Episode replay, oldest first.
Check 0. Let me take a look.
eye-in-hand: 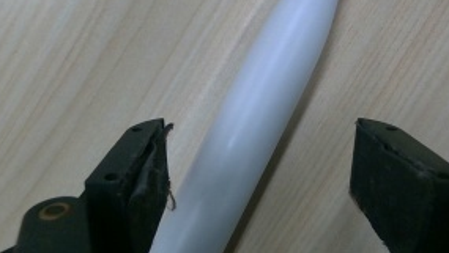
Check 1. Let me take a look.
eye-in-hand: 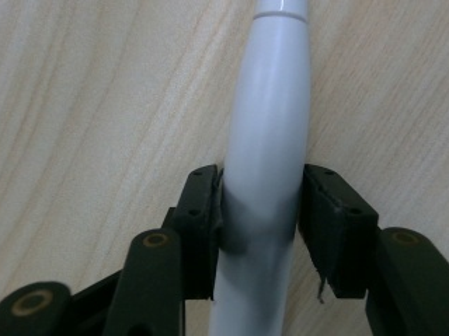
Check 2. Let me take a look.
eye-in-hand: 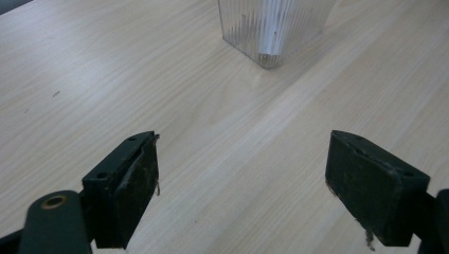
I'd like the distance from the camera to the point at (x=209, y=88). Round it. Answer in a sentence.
The point at (x=209, y=88) has a depth from the camera of 0.25 metres.
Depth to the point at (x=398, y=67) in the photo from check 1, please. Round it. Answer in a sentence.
The z-distance from the camera to the point at (x=398, y=67) in the photo from check 1 is 0.10 metres.
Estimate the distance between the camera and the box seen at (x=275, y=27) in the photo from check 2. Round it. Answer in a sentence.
Along the camera's viewing axis, the box seen at (x=275, y=27) in the photo from check 2 is 0.20 metres out.
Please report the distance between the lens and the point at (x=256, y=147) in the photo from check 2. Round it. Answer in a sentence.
Measured from the camera, the point at (x=256, y=147) in the photo from check 2 is 0.21 metres away.
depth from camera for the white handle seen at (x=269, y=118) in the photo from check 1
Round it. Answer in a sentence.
The distance from the camera to the white handle seen at (x=269, y=118) in the photo from check 1 is 0.08 metres.
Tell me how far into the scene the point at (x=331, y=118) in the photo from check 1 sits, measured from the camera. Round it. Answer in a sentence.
The camera is separated from the point at (x=331, y=118) in the photo from check 1 by 0.10 metres.
